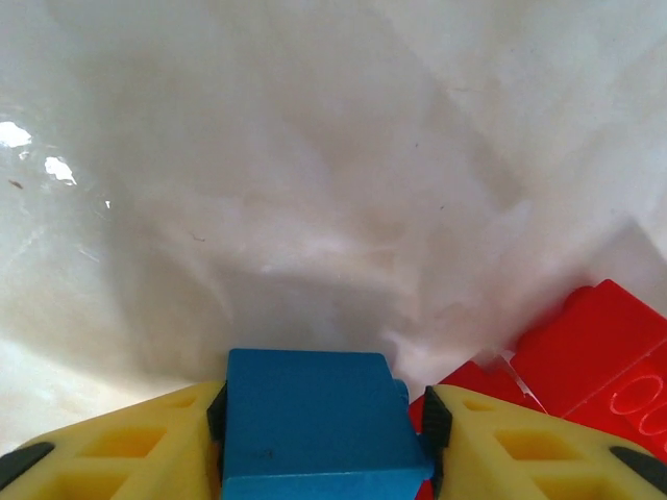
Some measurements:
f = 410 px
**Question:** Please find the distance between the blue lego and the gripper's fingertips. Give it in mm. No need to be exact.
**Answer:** 13

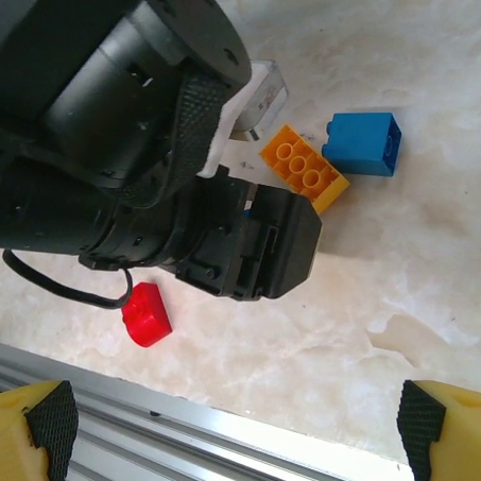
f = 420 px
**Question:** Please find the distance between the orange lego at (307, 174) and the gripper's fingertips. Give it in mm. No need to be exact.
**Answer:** 219

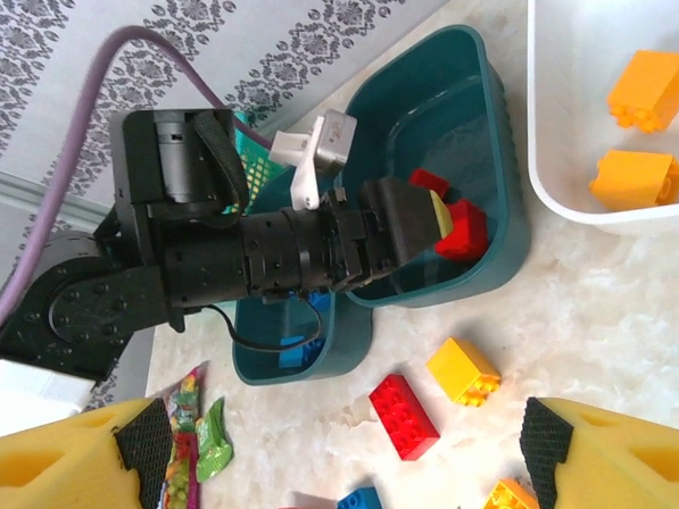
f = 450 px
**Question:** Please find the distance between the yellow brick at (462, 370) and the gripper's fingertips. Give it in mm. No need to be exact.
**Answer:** 253

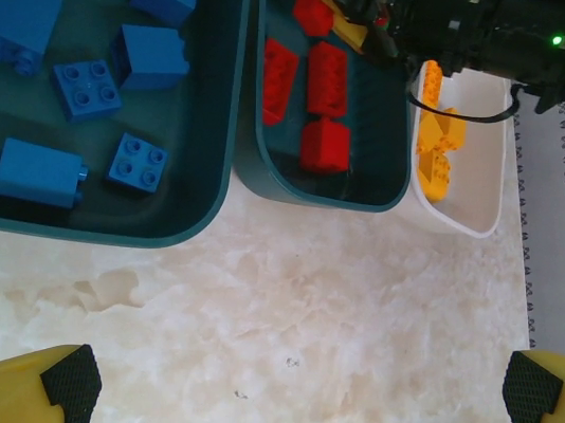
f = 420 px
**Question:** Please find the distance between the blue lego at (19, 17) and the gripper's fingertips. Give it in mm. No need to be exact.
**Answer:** 253

